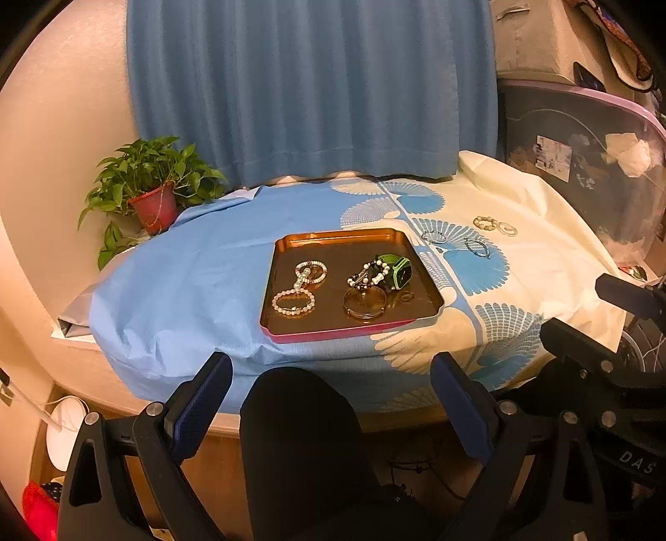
The copper tray at <292, 242> or the green watch at <398, 271>, farther from camera? The copper tray
Camera-to-blue curtain at <307, 83> range? 23.5 in
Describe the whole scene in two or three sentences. A metallic tray holding beaded bracelets, a bangle and a green watch sits on a blue and cream patterned cloth, with a few more ring-shaped items lying on the cloth nearby. A leafy plant in a red pot stands to the left, a blue curtain hangs behind, and a translucent storage container is on the right. Dark gripper jaws reach in from the bottom of the view.
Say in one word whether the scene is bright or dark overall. Bright
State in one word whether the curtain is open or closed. Closed
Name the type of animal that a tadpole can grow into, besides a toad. A frog
